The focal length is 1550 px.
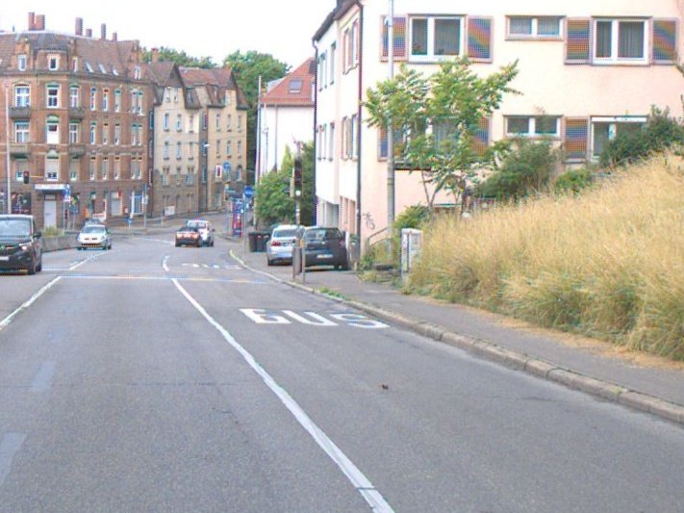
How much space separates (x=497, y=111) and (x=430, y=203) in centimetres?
791

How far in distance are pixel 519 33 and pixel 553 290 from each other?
2727 centimetres

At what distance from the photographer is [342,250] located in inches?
2038

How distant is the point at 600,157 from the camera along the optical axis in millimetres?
49220

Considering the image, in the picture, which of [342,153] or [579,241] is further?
[342,153]

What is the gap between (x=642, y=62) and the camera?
49.3 metres

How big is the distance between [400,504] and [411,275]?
28.6 meters

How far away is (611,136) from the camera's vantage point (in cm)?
4884

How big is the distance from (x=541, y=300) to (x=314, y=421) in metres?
11.8

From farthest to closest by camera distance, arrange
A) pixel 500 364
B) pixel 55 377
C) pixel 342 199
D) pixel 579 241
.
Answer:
pixel 342 199
pixel 579 241
pixel 500 364
pixel 55 377

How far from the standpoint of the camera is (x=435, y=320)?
25.1 metres

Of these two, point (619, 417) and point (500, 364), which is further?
point (500, 364)

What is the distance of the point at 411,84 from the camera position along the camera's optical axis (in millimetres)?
42373

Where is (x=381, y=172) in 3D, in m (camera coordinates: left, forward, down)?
(-1.23, 48.91, -2.49)

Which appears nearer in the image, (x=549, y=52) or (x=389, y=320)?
(x=389, y=320)

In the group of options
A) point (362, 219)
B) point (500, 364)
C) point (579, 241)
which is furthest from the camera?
point (362, 219)

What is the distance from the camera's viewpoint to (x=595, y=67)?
49164mm

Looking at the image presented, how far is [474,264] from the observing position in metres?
30.1

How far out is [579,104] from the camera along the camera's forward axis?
161 feet

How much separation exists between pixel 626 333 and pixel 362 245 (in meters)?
28.9

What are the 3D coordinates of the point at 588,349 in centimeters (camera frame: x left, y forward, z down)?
(-298, 1939, 108)

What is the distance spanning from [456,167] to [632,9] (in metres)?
7.16

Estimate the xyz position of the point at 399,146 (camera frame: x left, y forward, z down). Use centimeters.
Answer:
(-158, 4294, -288)
